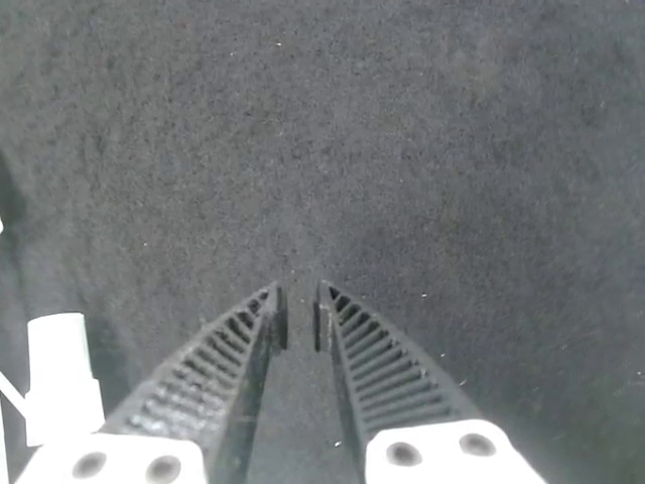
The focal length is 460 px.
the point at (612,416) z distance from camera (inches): 6.5
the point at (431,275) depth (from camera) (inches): 7.0
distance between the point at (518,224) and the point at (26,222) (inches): 7.8
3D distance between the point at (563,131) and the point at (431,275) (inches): 3.2
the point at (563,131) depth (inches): 7.4
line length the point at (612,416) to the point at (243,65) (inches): 7.9
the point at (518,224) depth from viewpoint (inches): 7.1
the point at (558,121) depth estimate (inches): 7.5
